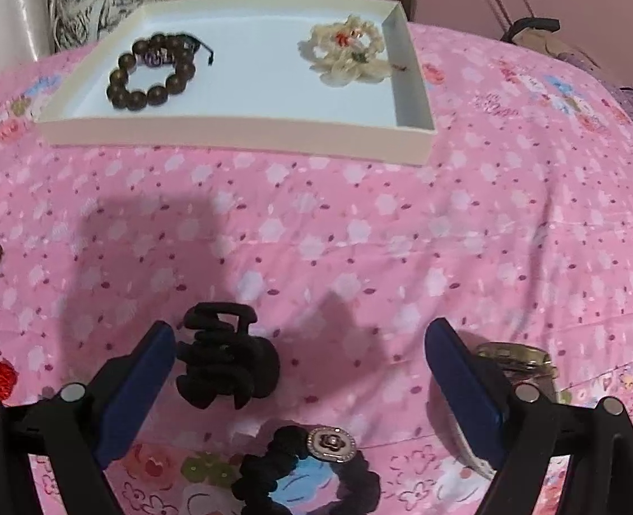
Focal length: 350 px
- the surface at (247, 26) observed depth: 0.33 m.
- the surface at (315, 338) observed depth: 0.17 m.
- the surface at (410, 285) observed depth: 0.19 m.
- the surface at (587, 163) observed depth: 0.24 m.
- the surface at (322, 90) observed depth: 0.27 m.
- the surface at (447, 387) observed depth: 0.10 m.
